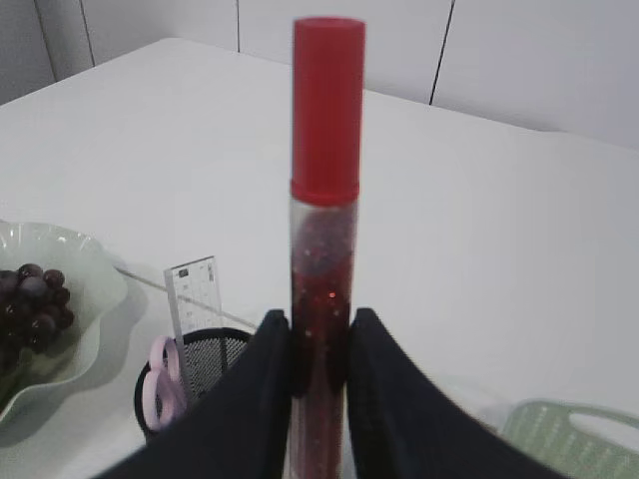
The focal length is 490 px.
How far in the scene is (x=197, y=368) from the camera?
0.329 meters

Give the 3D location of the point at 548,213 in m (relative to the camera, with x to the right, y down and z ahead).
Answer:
(0.284, -0.009, 0.618)

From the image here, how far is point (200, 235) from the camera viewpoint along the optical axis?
0.547 meters

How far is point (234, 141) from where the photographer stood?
71.6cm

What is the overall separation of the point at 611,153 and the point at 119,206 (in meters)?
0.706

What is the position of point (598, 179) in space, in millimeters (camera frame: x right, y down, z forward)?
(387, -58, 690)

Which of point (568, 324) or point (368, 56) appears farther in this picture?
point (368, 56)

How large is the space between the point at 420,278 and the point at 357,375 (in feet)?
1.383

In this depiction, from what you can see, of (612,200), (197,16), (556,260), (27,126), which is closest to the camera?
(556,260)

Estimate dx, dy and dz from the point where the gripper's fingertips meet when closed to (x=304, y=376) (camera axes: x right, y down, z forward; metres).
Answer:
(-0.003, 0.010, -0.011)

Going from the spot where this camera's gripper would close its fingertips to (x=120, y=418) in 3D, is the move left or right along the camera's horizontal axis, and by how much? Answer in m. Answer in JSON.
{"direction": "left", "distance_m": 0.151}

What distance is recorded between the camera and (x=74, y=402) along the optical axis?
38.1cm

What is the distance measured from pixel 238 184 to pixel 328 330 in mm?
541

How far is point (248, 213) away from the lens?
0.583 meters

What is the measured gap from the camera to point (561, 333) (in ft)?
1.520

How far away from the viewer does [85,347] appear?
37.1 cm

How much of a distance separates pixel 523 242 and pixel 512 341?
0.509ft

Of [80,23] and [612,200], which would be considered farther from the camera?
[80,23]

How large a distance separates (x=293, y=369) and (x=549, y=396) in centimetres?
37.3

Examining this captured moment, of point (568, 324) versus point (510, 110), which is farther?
point (510, 110)

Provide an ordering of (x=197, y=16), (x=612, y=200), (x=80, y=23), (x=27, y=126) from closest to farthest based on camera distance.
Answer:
(x=612, y=200) → (x=27, y=126) → (x=197, y=16) → (x=80, y=23)

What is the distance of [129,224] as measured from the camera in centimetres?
55.4

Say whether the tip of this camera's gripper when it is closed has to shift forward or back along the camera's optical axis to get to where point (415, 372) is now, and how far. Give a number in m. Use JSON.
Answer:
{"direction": "back", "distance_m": 0.033}

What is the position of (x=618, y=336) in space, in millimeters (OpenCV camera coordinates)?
(279, 109, 464)

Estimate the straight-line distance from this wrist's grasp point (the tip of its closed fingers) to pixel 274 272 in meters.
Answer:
0.387

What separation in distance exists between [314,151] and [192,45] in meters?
1.031

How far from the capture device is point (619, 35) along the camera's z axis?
716mm
